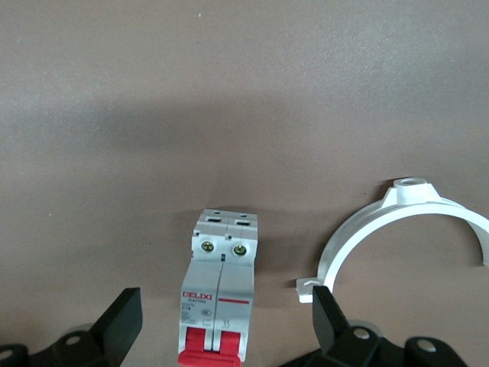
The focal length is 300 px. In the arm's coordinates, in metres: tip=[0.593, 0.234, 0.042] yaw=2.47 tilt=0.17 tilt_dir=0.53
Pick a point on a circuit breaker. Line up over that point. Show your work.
Circuit breaker: at (221, 298)
Spot straight below the gripper: (226, 292)
Offset right in the picture ≈ -0.001 m
Offset up in the picture ≈ 0.007 m (as if seen from straight overhead; perspective puts the point's pixel below the landing spot)
Picture right, in the arm's axes = (cos(yaw), sin(yaw)) = (cos(2.47), sin(2.47)) = (-0.783, 0.622)
Picture up, in the arm's axes = (-sin(yaw), cos(yaw)) = (-0.622, -0.783)
Move = offset right × picture right + offset up × picture up = -0.001 × (-0.783, 0.622) + 0.007 × (-0.622, -0.783) = (-0.004, -0.006) m
Target = tip + move = (0.593, 0.234) + (-0.004, -0.006) = (0.589, 0.228) m
Length of the move = √((-0.004)² + (-0.006)²) = 0.007 m
Lined up already (within 0.02 m)? 0.007 < 0.02, so yes
